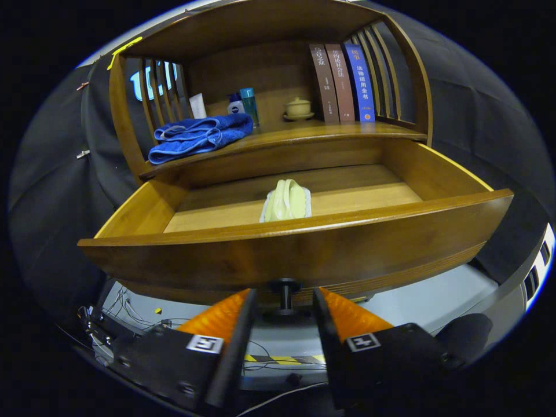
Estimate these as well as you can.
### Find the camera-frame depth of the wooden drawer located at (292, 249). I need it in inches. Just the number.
4.5

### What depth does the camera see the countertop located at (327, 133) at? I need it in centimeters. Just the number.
27.1

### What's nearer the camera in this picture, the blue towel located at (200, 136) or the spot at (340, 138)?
spot at (340, 138)

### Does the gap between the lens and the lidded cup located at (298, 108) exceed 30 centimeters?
Yes.

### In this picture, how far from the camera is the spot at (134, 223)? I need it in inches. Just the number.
9.7

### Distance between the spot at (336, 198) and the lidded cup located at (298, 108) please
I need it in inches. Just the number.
12.5

